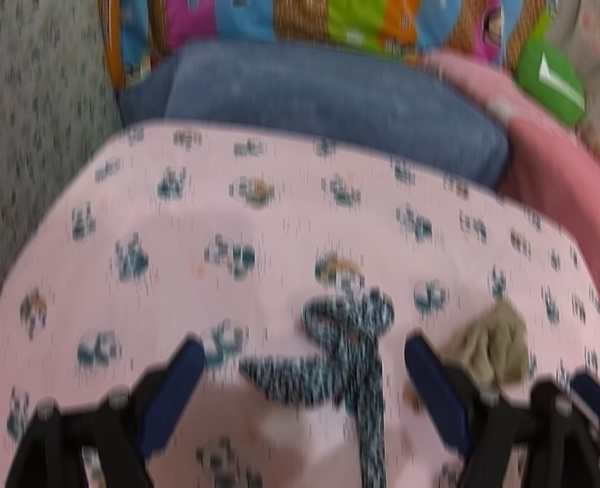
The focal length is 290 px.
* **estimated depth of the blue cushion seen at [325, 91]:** 40.3 centimeters
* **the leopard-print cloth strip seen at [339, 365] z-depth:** 13.7 centimeters
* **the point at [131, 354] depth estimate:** 14.2 centimeters
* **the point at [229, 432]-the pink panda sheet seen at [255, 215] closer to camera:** the point at [229, 432]
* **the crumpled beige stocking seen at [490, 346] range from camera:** 15.2 centimeters
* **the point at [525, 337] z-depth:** 18.3 centimeters
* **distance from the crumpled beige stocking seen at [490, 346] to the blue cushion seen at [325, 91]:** 40.1 centimeters
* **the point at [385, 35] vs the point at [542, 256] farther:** the point at [385, 35]
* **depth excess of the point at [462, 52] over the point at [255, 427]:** 56.5 centimeters
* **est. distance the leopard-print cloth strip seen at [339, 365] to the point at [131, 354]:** 12.0 centimeters
